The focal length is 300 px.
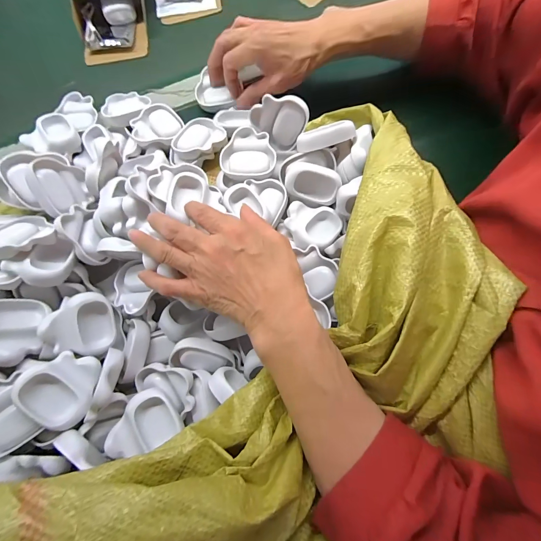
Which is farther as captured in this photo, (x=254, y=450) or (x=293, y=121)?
(x=293, y=121)

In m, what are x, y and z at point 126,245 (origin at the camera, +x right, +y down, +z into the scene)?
(-0.145, -0.025, 0.297)

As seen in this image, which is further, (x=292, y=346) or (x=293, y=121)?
(x=293, y=121)

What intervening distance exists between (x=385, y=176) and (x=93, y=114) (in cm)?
38.9

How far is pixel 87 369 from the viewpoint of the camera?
276mm

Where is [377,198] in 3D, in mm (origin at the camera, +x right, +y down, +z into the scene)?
(91, -61, 254)

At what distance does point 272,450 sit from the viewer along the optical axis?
0.218 meters

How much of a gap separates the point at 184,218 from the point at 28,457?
24.2cm

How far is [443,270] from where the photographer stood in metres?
0.241

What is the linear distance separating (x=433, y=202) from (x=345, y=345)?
139 millimetres

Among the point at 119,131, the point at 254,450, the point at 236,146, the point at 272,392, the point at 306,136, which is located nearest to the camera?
the point at 254,450

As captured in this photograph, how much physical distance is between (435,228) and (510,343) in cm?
9.7

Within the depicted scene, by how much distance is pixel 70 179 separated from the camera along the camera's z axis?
1.059ft

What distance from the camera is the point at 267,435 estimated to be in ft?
0.750

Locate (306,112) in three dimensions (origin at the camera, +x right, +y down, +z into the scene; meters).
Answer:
(0.039, -0.172, 0.324)

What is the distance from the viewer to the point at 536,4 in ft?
0.872

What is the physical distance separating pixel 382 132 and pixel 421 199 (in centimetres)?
8.7

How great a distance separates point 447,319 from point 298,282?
11.8 centimetres

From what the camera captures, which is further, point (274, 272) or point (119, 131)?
point (119, 131)

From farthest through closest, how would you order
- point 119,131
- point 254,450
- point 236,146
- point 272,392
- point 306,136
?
1. point 119,131
2. point 236,146
3. point 306,136
4. point 272,392
5. point 254,450

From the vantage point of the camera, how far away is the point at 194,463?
217 millimetres

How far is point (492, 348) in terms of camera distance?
0.699 feet

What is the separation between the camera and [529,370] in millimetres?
191
